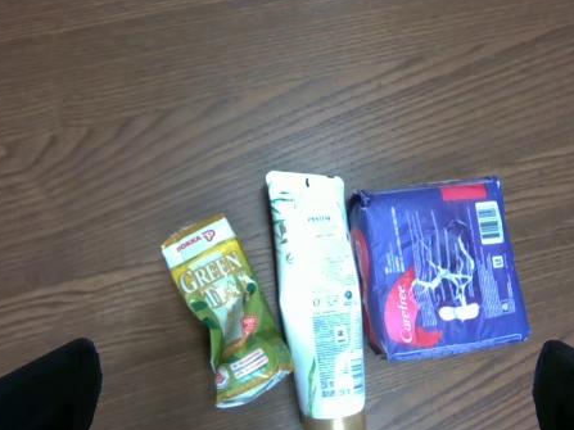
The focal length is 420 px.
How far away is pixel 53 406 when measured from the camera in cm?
7.7

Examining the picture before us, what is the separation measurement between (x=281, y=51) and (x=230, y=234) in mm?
180

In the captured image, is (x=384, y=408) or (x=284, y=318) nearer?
(x=284, y=318)

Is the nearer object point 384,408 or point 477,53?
point 384,408

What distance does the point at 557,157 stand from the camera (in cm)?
38.4

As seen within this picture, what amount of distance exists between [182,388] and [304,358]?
10.3 cm

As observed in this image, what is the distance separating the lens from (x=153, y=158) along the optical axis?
0.357 m

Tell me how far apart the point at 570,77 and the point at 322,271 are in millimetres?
323

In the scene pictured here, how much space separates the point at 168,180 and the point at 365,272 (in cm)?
17.9

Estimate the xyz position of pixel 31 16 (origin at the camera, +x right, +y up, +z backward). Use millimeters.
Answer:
(-219, 171, -368)

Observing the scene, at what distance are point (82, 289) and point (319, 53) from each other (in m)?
0.285

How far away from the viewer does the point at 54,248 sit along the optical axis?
34.2 cm

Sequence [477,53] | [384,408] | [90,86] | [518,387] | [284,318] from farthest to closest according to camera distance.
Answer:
[477,53]
[90,86]
[384,408]
[284,318]
[518,387]

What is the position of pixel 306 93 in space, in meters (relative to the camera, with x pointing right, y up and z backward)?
(0.018, 0.110, -0.375)

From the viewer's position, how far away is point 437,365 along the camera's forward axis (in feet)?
1.144

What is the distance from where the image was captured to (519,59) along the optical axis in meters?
0.396

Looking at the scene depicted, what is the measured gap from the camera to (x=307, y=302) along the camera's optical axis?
0.315 m

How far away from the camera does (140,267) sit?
0.344 meters

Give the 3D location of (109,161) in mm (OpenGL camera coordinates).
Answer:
(-147, 45, -355)

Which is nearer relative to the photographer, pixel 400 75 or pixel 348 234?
pixel 348 234

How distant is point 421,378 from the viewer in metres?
0.346

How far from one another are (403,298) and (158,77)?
27.5cm

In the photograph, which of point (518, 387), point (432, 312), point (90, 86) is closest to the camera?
point (518, 387)
